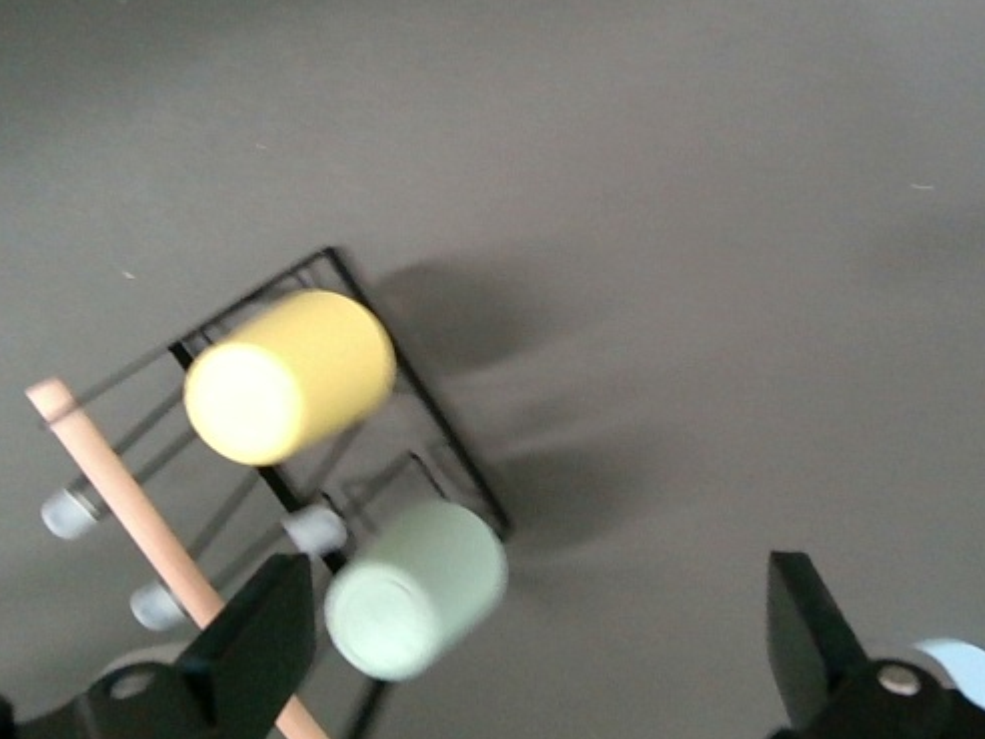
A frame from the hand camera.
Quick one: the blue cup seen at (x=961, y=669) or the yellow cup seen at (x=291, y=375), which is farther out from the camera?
the blue cup
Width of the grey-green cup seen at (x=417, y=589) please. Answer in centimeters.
6.6 centimeters
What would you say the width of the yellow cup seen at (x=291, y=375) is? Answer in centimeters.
6.5 centimeters
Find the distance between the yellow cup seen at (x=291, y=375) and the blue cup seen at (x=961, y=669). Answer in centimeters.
47.1 centimeters
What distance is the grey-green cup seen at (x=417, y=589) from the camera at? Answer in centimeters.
36.1 centimeters
